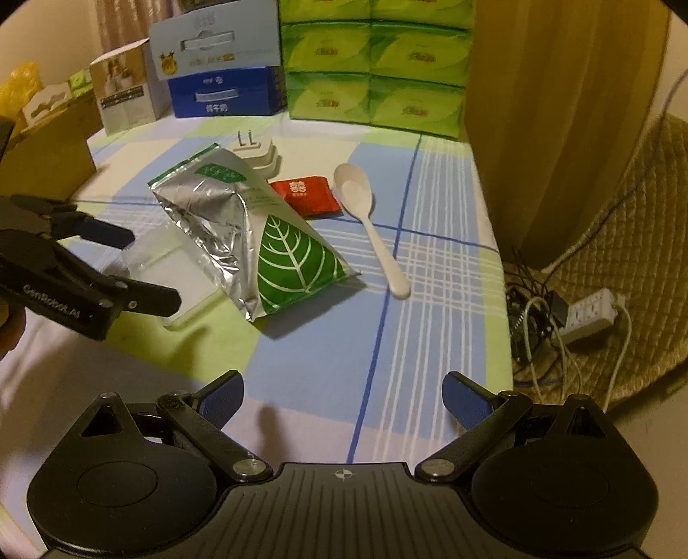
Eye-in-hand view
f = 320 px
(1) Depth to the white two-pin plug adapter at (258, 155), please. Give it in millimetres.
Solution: 315 millimeters
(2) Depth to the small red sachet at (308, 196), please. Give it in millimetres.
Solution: 276 millimeters
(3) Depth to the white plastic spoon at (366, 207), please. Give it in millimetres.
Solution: 287 millimeters
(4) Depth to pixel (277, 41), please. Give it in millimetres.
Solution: 362 millimeters
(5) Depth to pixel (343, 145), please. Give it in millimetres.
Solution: 383 millimeters
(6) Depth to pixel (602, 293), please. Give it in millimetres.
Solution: 458 millimeters
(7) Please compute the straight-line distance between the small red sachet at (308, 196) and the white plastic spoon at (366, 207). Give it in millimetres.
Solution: 54 millimeters
